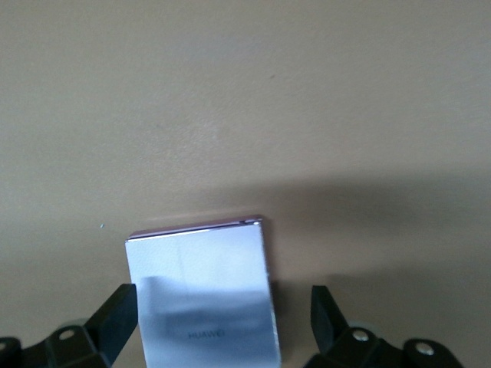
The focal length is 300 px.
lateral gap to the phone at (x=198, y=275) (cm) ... left by 1.4
